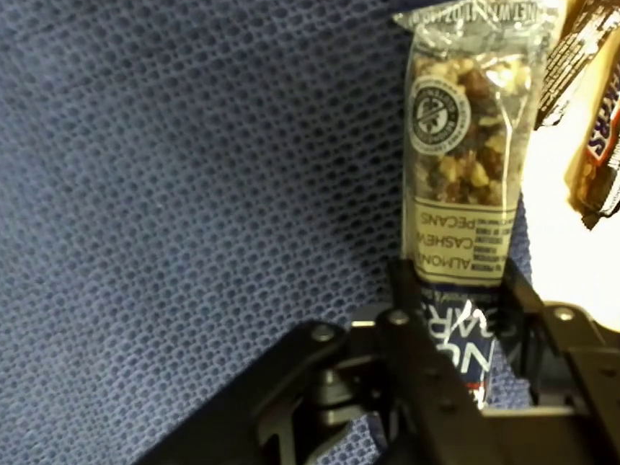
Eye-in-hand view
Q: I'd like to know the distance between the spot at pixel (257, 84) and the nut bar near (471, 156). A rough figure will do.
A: 8 cm
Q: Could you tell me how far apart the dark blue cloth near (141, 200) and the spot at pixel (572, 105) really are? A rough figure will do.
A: 25 cm
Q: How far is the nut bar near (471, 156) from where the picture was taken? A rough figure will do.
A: 13 cm
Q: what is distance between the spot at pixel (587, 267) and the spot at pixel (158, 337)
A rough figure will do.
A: 27 cm
